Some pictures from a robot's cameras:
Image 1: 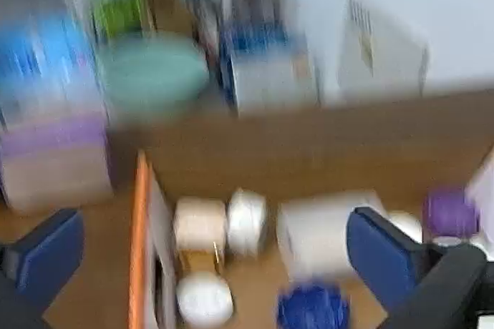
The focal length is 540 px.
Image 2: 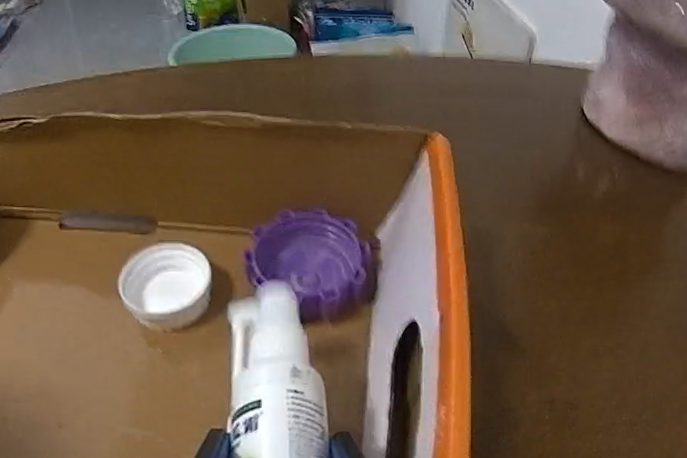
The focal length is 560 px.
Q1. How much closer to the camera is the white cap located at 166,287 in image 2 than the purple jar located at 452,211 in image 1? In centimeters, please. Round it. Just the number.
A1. 21

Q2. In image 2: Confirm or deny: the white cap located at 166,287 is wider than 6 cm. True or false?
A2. false

